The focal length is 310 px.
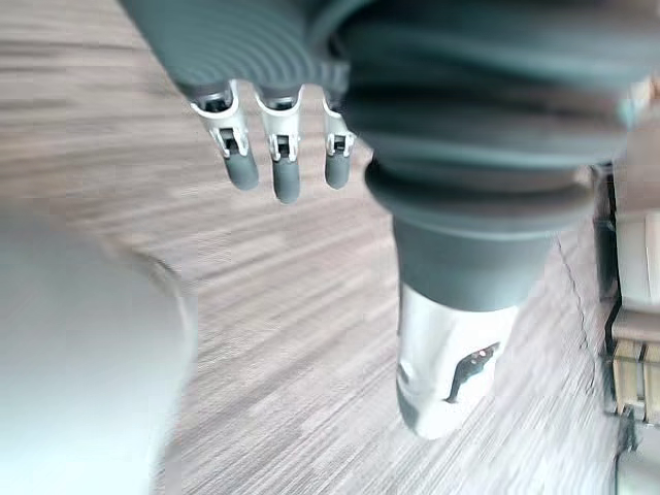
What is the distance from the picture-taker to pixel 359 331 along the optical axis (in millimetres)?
842

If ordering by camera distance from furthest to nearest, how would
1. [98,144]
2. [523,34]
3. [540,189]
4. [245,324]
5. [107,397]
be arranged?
1. [245,324]
2. [98,144]
3. [107,397]
4. [540,189]
5. [523,34]

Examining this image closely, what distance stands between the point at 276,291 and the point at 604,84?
65.5 centimetres

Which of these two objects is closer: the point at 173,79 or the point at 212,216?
the point at 173,79

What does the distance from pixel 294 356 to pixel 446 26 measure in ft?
2.331

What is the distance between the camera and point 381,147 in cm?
9.4

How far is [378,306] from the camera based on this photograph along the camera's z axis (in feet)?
2.932

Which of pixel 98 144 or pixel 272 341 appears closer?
pixel 98 144

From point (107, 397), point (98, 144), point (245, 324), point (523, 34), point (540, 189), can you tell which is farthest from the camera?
point (245, 324)

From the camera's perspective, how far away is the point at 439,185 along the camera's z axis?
0.353 feet

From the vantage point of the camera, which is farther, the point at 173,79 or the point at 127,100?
the point at 127,100

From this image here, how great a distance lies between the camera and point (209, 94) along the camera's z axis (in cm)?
12.5

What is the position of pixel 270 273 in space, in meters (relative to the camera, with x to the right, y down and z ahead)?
(-0.147, 0.041, 0.687)

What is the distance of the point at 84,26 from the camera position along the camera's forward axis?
503 mm

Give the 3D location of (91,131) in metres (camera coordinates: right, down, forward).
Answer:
(-0.395, -0.198, 0.505)

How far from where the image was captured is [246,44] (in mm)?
100

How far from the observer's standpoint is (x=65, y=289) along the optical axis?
0.510 feet

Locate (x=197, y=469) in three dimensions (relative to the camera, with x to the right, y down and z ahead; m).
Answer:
(-0.258, 0.397, 0.578)

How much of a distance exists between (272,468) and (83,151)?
70.1cm

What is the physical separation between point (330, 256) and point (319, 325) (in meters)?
0.173

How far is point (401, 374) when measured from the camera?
0.618 ft

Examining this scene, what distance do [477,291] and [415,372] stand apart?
0.236ft

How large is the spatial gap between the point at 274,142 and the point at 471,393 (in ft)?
0.596
